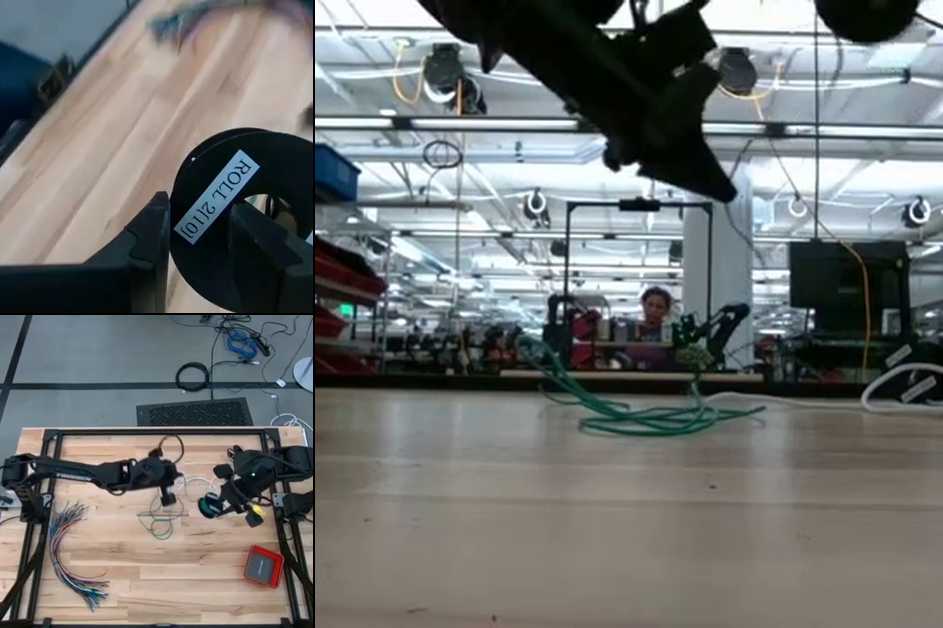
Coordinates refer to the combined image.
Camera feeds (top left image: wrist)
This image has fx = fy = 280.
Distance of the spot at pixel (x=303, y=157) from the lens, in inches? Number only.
4.1
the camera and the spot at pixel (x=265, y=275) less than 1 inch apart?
no
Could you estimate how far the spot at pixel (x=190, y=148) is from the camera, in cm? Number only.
42.5
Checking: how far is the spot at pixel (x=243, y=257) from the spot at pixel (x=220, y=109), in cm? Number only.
39.8
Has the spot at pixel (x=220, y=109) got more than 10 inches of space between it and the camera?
yes
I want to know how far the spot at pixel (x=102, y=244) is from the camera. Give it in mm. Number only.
369
